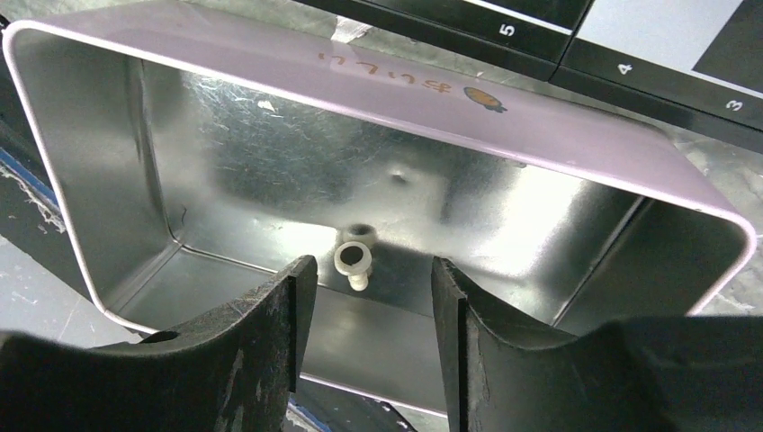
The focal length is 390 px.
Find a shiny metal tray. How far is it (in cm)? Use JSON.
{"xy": [245, 139], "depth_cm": 15.3}
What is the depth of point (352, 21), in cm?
12.1
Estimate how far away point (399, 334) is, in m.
0.180
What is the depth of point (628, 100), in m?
0.109
